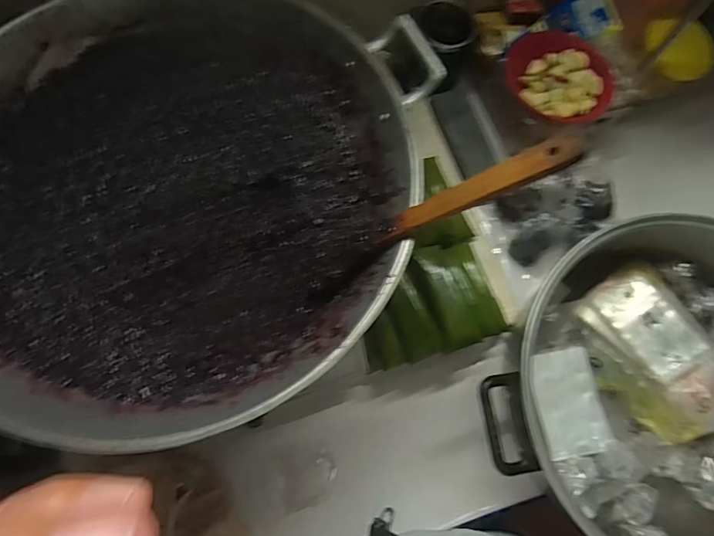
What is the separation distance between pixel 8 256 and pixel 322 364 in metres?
0.300

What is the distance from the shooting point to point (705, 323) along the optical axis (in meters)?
0.602

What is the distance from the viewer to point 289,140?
453 mm

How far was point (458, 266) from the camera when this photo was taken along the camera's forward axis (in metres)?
0.582

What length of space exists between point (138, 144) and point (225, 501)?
0.399 m

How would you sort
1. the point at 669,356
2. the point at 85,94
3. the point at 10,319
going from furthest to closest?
the point at 669,356
the point at 85,94
the point at 10,319

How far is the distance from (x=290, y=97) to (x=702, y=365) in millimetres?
571

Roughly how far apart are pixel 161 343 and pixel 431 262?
30.9cm

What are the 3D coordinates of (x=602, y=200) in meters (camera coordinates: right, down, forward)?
(0.337, -0.093, 0.632)

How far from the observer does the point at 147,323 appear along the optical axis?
0.395 meters

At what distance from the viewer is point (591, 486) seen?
0.535 metres

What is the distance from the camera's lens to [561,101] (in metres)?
0.612

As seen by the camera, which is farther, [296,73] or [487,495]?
[487,495]

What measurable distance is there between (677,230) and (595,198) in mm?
155

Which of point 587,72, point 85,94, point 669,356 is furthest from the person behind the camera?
point 587,72

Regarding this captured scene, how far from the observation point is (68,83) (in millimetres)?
468

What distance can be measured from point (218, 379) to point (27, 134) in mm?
310

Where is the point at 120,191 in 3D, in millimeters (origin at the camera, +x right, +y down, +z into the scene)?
(-222, -72, 432)

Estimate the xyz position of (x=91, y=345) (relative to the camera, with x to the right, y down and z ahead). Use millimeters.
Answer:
(-223, 65, 386)

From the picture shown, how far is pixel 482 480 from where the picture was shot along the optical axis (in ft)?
1.858

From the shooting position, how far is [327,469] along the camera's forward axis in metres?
0.555

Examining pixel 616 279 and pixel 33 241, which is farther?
pixel 616 279

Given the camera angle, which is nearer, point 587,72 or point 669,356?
point 669,356
